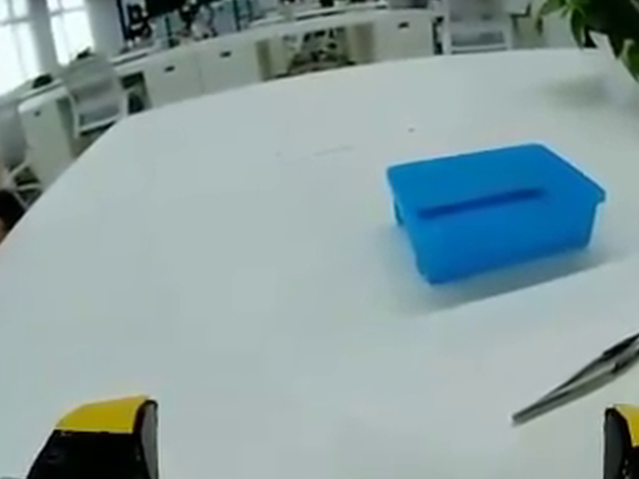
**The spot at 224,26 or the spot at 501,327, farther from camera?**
Of the spot at 224,26 and the spot at 501,327, the one with the larger depth is the spot at 224,26.

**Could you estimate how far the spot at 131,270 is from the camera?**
Relative to the camera, the spot at 131,270 sits at a depth of 407 mm.

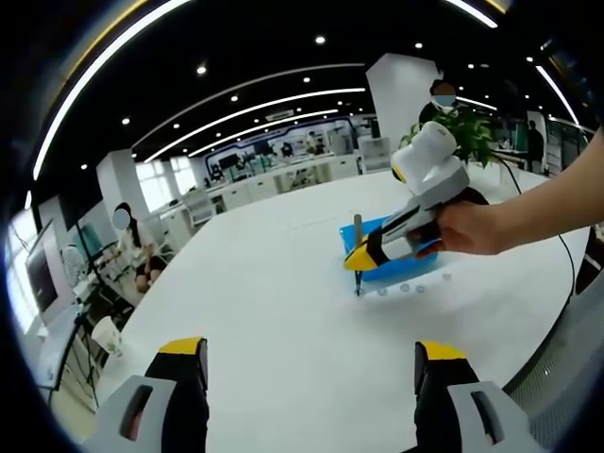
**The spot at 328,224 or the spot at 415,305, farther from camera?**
Of the spot at 328,224 and the spot at 415,305, the one with the larger depth is the spot at 328,224.

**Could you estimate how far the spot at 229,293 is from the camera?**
Relative to the camera, the spot at 229,293 sits at a depth of 368 mm.

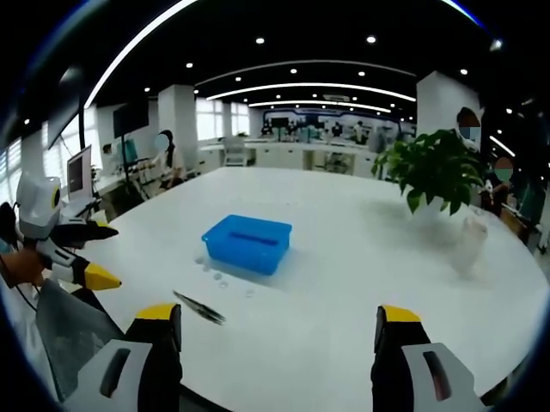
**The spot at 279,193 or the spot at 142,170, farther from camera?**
Of the spot at 279,193 and the spot at 142,170, the one with the larger depth is the spot at 142,170.

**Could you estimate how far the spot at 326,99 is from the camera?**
Relative to the camera, the spot at 326,99 sits at a depth of 4438 mm.

